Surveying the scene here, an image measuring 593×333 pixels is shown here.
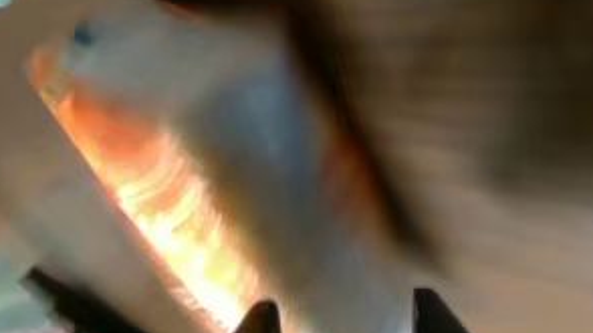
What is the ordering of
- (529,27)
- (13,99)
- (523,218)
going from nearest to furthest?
(529,27), (523,218), (13,99)

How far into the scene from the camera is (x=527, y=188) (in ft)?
0.30

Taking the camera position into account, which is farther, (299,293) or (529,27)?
(299,293)

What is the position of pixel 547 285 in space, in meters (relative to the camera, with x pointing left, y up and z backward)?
(-0.042, -0.020, -0.108)

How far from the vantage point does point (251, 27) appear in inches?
3.83

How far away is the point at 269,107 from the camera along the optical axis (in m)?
0.10

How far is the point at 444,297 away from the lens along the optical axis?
13.6 cm

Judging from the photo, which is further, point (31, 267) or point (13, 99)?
point (31, 267)

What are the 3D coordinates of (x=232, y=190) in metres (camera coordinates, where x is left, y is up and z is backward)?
(0.009, -0.003, -0.094)

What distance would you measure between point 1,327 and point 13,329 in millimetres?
19

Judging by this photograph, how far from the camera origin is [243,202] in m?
0.10

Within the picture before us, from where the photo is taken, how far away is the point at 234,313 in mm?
112

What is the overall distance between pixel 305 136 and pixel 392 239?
37 millimetres

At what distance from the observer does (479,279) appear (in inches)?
4.78

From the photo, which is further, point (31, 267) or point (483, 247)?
point (31, 267)

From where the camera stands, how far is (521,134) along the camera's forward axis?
0.278 feet

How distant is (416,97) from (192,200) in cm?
3.5

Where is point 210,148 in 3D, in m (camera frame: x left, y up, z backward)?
(0.012, 0.003, -0.090)

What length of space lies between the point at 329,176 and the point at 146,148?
0.097 ft

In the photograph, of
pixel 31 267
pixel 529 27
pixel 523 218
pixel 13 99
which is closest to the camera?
pixel 529 27

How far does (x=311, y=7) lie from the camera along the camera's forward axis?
0.09 m

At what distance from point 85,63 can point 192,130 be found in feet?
0.09
